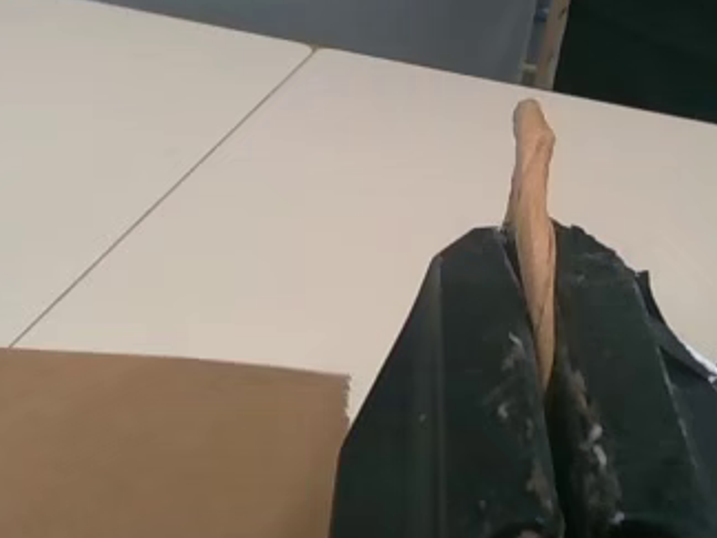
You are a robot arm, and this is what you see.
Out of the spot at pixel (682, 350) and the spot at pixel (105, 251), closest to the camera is the spot at pixel (682, 350).
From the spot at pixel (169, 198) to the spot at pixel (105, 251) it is six centimetres.
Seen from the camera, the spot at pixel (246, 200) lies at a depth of forty-eight centimetres.
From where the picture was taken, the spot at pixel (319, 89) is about sixty-one centimetres away.
